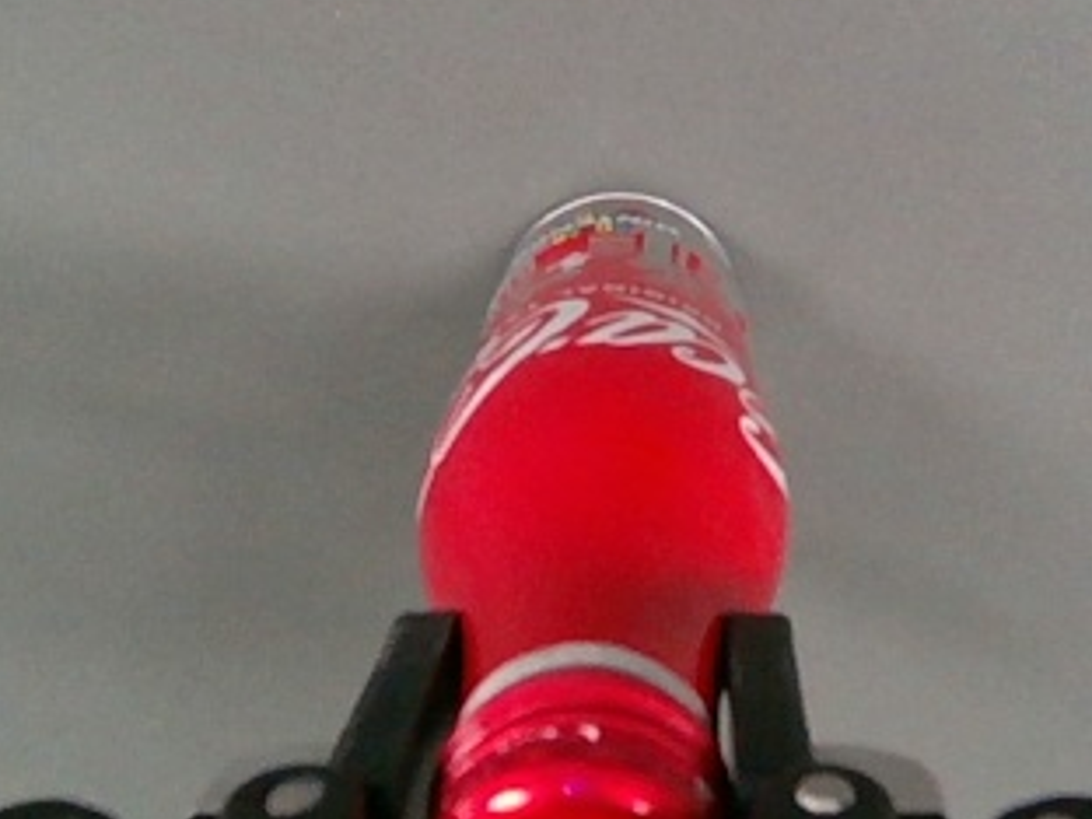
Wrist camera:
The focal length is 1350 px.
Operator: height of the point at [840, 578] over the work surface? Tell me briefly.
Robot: It's 0.0 centimeters up.
